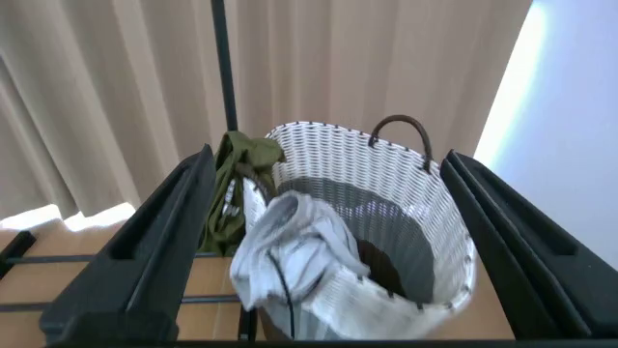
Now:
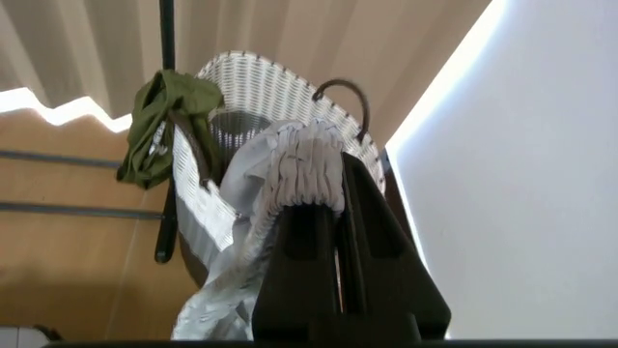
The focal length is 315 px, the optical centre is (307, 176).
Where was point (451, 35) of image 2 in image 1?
[493, 65]
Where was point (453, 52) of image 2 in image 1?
[501, 80]
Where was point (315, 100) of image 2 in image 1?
[371, 144]
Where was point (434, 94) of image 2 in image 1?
[495, 125]
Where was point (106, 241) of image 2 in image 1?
[191, 327]
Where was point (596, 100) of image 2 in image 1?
out of view
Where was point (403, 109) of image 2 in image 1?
[467, 151]
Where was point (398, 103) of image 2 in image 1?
[460, 146]
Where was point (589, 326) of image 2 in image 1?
out of view
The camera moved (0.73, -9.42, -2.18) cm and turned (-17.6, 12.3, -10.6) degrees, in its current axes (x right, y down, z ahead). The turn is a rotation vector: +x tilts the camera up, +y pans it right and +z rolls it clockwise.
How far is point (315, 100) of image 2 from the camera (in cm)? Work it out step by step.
Same point in image 1: (371, 144)
Lens distortion: small
With the camera's turn undone = (371, 144) rotated by (17.6, -12.3, 10.6) degrees = (319, 49)
Disparity in y = 49 - 100 = -51 px
Pixels from centre = 49 - 176 = -127 px
Depth = (focal length * move down - pixels from centre * move ahead) / disparity = (315 * (-9.42) - (-127) * (-2.18)) / (-51) = (-2967.3 - 276.86) / (-51) = -3244.16 / (-51) = 63.6 cm
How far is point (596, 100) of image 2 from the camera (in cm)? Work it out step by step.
Same point in image 1: out of view, so can't triangulate
Estimated depth: about 56.1 cm
